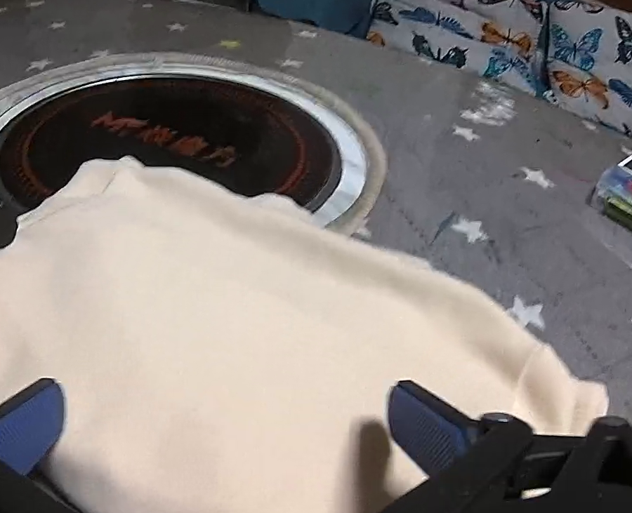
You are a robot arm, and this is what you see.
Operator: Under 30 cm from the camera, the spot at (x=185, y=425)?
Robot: Yep
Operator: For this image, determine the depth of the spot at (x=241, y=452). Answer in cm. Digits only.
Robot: 15.1
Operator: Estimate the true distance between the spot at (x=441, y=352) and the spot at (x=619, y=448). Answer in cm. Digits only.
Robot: 11.8
